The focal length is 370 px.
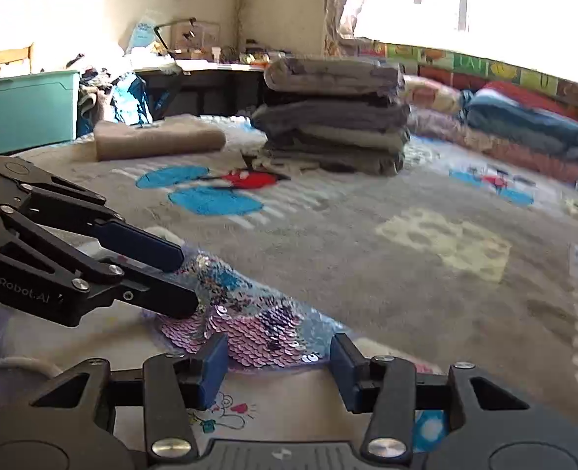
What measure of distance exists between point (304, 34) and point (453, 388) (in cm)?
229.5

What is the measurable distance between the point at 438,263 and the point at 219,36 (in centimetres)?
236.1

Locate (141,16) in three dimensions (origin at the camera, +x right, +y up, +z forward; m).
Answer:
(-0.809, 1.238, 1.676)

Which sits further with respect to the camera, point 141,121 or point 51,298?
point 141,121

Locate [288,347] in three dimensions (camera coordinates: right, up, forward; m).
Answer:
(0.000, -0.047, 0.149)

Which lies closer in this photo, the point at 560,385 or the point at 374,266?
the point at 560,385

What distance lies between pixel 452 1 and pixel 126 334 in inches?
80.55

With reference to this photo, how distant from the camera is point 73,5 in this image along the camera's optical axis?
4.409 ft

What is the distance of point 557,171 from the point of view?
38.20 inches

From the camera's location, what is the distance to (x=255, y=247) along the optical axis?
1.026 ft

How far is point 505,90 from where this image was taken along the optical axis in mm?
1288

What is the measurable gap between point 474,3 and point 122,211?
6.398ft

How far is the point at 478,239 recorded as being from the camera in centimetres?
38.4

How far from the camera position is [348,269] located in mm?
292

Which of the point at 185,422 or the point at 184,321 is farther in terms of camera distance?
the point at 184,321

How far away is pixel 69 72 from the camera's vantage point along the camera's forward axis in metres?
1.141

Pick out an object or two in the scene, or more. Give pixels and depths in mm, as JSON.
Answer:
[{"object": "cream sweater", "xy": [283, 390], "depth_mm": 133}, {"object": "teal box", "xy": [30, 108], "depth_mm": 1071}]

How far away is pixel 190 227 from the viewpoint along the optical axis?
0.337m
